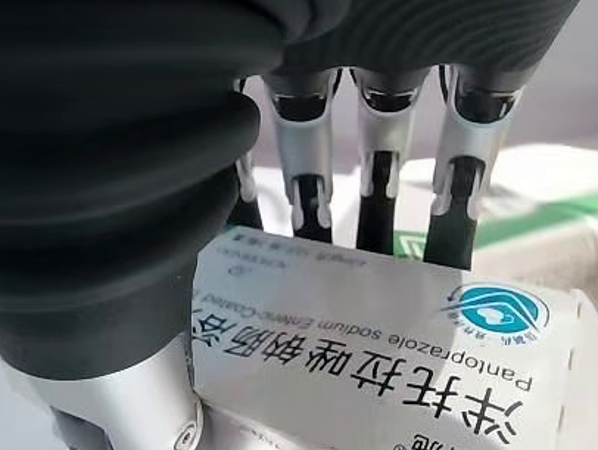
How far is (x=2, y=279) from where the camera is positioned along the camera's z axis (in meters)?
0.052

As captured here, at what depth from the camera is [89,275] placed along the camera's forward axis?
55mm

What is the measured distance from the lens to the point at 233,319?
115mm

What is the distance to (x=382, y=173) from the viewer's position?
0.475 ft

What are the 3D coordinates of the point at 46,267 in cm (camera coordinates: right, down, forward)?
(-2.7, 0.5, 5.3)

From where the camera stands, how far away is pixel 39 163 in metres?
0.049

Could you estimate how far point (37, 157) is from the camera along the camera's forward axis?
0.160ft

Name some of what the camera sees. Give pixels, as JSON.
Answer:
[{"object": "medicine box", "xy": [417, 410]}]

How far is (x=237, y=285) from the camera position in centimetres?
12.3

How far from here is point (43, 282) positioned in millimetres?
53
